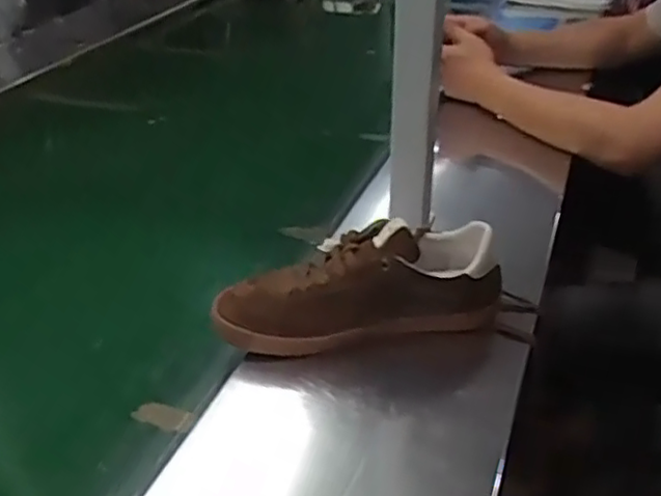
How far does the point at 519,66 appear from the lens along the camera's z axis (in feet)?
3.908

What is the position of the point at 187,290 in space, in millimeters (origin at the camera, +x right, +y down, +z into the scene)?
(-267, 78, 1265)

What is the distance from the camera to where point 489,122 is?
1.072m

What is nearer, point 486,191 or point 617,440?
point 486,191

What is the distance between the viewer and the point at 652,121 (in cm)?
86.5

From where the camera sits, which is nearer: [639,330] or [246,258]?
[639,330]

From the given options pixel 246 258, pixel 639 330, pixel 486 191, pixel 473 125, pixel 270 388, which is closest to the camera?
pixel 270 388

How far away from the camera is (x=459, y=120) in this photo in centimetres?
107.8

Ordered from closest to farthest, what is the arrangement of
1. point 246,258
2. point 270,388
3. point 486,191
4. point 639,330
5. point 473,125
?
point 270,388 < point 486,191 < point 639,330 < point 473,125 < point 246,258

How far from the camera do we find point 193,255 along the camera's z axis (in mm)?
1226

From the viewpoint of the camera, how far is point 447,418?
56.3cm

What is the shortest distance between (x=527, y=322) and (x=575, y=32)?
0.749 meters

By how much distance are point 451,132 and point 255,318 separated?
1.822ft

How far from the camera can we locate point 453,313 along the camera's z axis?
62.3cm

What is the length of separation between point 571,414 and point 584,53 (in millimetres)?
605

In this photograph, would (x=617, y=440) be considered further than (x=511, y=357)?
Yes

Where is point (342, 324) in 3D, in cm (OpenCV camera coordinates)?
(1.1, 6.9, 61.6)

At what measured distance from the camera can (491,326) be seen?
643 millimetres

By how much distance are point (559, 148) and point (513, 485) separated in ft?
1.802

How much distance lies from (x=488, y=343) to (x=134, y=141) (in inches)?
30.44

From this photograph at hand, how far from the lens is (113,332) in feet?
4.289

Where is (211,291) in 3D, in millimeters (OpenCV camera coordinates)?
(-221, 80, 1256)

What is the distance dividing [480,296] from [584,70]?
75.6 cm
